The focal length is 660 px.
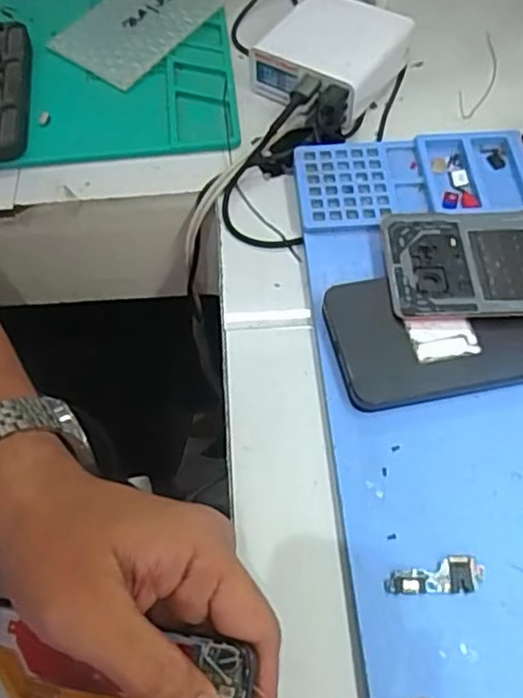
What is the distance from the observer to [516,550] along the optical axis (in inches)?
12.60

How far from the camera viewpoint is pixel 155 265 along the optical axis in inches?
20.07

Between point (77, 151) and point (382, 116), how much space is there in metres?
0.229

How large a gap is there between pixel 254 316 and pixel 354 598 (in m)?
0.169

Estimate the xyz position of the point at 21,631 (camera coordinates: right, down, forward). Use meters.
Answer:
(-0.101, 0.119, 0.276)

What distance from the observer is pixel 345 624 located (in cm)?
30.9

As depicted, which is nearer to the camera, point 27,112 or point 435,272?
point 435,272

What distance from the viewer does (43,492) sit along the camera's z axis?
266mm

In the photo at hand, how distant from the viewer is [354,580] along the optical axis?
309mm

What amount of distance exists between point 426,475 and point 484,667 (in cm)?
8.9

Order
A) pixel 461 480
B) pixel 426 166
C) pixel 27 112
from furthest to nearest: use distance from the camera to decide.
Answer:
pixel 27 112 > pixel 426 166 > pixel 461 480

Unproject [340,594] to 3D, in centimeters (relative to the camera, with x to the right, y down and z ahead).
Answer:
(3.7, 11.6, 31.5)

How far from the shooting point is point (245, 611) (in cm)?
24.9

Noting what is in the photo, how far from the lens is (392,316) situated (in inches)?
14.54

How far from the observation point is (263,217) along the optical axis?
17.17 inches

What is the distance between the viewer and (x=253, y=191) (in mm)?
451

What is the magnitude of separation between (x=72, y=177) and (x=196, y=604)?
319 mm

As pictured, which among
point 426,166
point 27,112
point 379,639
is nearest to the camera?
point 379,639

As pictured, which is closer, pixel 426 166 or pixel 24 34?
pixel 426 166

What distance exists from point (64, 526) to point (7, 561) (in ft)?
0.094

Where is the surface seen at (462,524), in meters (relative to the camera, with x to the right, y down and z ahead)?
(0.097, 0.085, 0.327)

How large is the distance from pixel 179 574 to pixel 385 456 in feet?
0.455

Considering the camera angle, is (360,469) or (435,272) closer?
(360,469)
